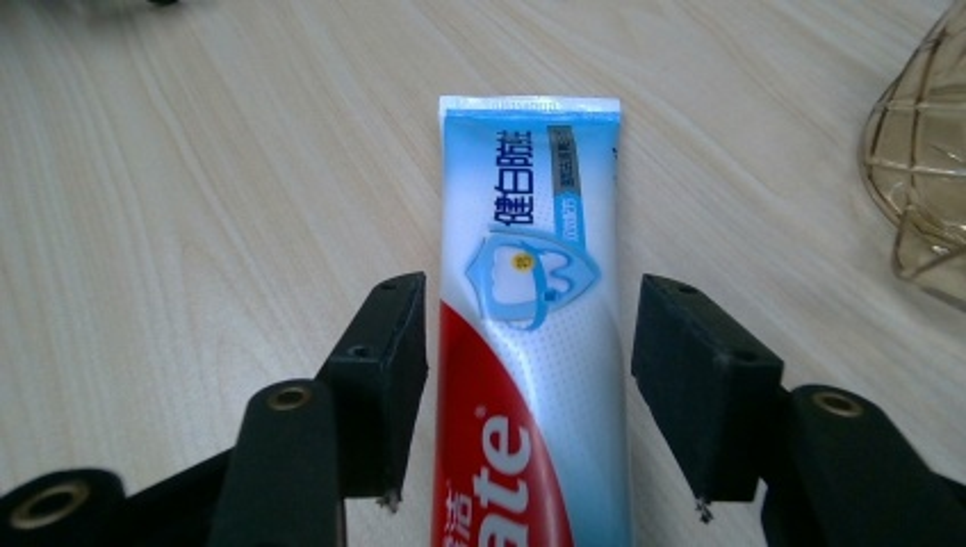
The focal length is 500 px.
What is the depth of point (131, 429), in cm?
13.8
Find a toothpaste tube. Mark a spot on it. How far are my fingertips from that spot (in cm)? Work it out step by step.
Where the fingertips would meet: at (521, 302), depth ≈ 11.2 cm
Toothpaste tube: at (529, 229), depth ≈ 12.5 cm
Forward = object depth - fingertip depth = 12.5 - 11.2 = 1.3 cm
Right of the fingertips ≈ 0.3 cm
Down from the fingertips ≈ -1.8 cm
Straight-line distance = sqrt(forward^2 + right^2 + down^2) = sqrt(1.3^2 + 0.3^2 + (-1.8)^2) = 2.2 cm
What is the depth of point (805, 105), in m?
0.160
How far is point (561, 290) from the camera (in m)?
0.116
